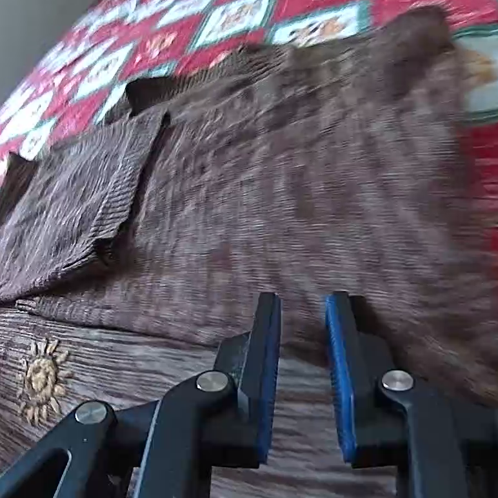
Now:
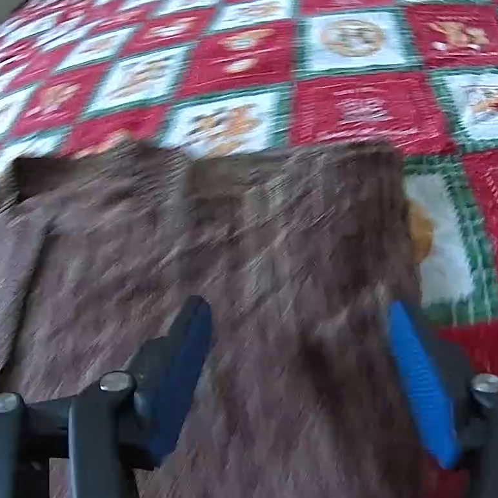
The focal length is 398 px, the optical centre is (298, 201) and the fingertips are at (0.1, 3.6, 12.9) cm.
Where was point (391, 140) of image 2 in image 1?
[456, 20]
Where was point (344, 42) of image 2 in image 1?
out of view
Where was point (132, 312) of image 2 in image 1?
[227, 157]
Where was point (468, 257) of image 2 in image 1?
out of view
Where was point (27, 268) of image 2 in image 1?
[144, 148]
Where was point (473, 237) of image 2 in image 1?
out of view
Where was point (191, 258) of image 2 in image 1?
[276, 111]
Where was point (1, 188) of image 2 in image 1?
[117, 106]
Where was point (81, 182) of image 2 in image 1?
[196, 86]
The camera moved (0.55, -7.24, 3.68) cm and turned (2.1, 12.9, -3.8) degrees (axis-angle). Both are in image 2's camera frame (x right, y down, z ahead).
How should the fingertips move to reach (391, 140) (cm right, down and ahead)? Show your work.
Same point in image 1: (456, 20)
Lens distortion: too large to triangulate
Depth by eye ≈ 21.6 cm
Right of the camera ≈ 5.2 cm
Down from the camera ≈ -3.4 cm
Offset = (right, down, depth) - fingertips = (5.2, -3.4, 21.6) - (0.1, 3.6, 12.9) = (5.1, -7.0, 8.7) cm
Between the fingers? no
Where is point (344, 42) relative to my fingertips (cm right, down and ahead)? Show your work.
Same point in image 1: out of view, so can't triangulate
Depth by eye ≈ 29.5 cm
Right of the camera ≈ 3.6 cm
Down from the camera ≈ -12.5 cm
Offset = (right, down, depth) - fingertips = (3.6, -12.5, 29.5) - (0.1, 3.6, 12.9) = (3.5, -16.1, 16.6) cm
Between the fingers? no
